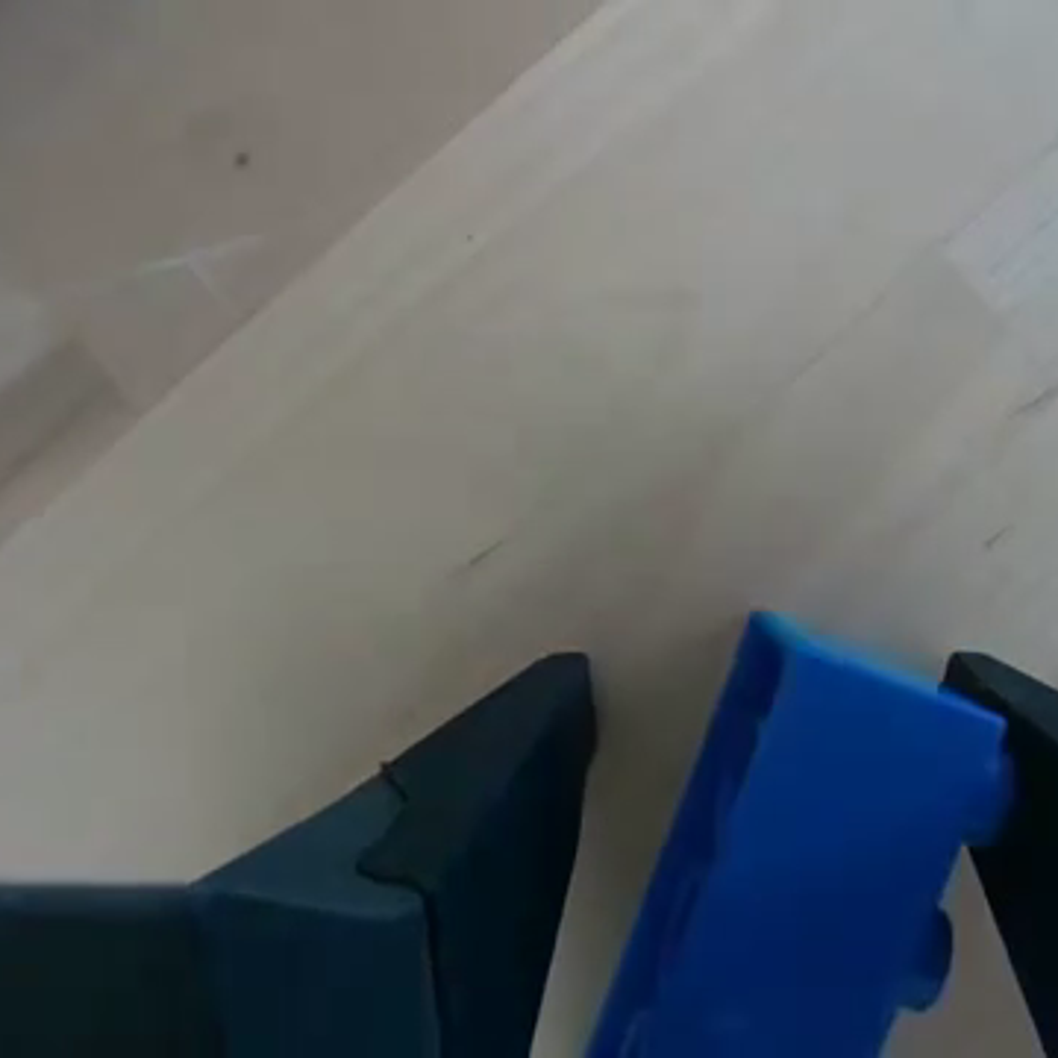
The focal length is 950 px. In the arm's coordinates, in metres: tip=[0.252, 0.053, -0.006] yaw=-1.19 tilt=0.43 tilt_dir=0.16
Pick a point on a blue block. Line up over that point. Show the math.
Blue block: at (818, 824)
Going straight down, the gripper lands at: (751, 700)
Error right in the image ≈ 0.000 m
Error up in the image ≈ -0.008 m
Image right, in the arm's axes = (cos(yaw), sin(yaw)) = (cos(-1.19), sin(-1.19)) = (0.372, -0.928)
Image up, in the arm's axes = (-sin(yaw), cos(yaw)) = (0.928, 0.372)
Move = error right * image right + error up * image up = 0.000 * (0.372, -0.928) + (-0.008) * (0.928, 0.372) = (-0.007, -0.003) m
Goal = tip + move = (0.252, 0.053) + (-0.007, -0.003) = (0.245, 0.050) m
Length of the move = sqrt((-0.007)^2 + (-0.003)^2) = 0.008 m
Lined up already (within 0.02 m)? 0.008 < 0.02, so yes
